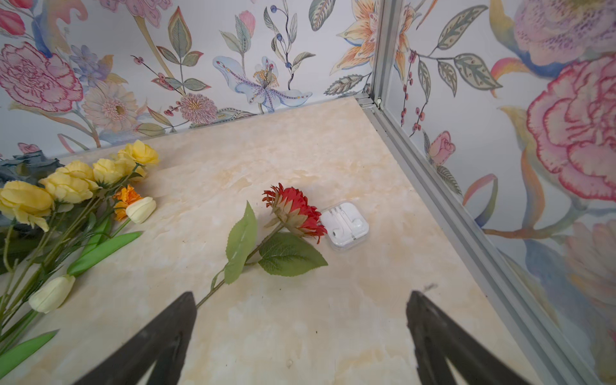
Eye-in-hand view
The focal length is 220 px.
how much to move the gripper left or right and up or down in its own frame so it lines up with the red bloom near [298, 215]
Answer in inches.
Left by 0.2 in and down by 2.6 in.
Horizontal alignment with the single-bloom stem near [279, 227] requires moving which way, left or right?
Left.
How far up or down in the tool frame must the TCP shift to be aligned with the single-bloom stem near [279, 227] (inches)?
Down by 3.7 in.
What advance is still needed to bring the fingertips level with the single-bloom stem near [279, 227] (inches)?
7.0 in.
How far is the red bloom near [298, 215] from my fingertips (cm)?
17.9 cm.
